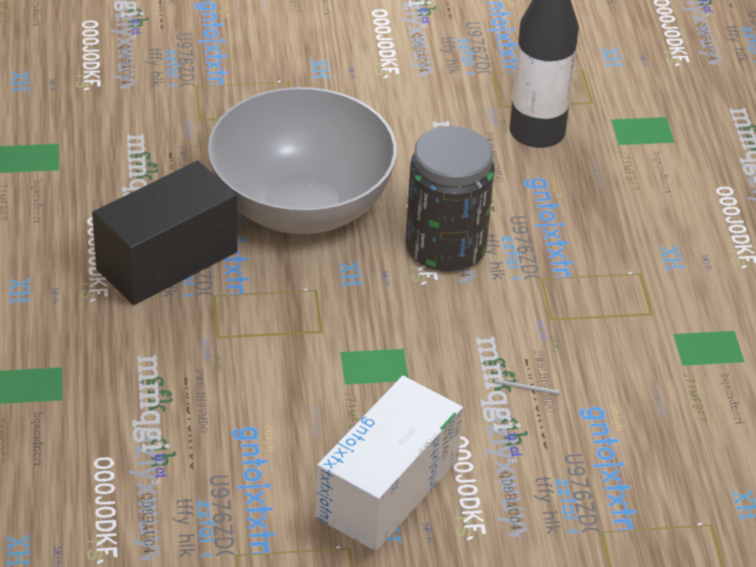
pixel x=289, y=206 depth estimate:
2.2 metres.
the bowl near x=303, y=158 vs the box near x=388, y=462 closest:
The box.
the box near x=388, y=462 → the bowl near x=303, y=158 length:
0.5 metres.
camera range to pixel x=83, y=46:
2.4 metres.
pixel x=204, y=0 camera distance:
2.5 metres.
